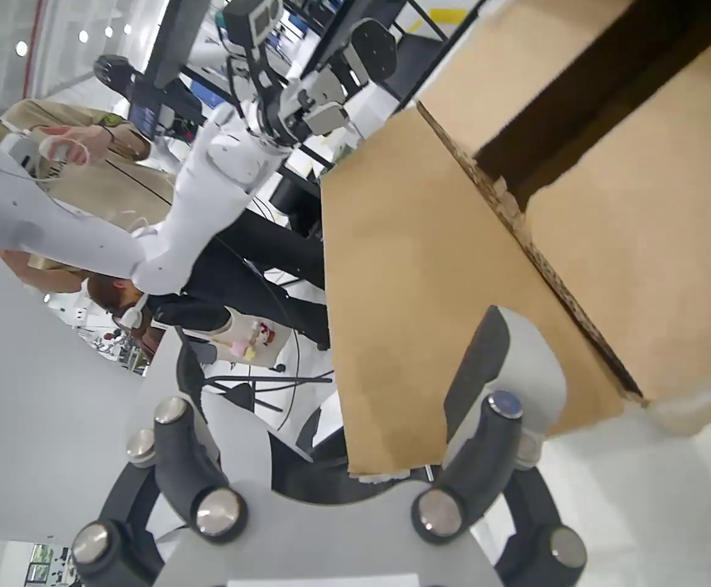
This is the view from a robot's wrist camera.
farthest of the point at (340, 342) and the point at (415, 353)	The point at (340, 342)
the point at (644, 292) z-depth	11.3cm
farther from viewpoint the point at (401, 547) vs the point at (365, 246)	The point at (365, 246)
the point at (198, 443) distance from the point at (340, 342)	13.8cm
greater camera distance (the point at (184, 236), the point at (198, 443))	The point at (184, 236)
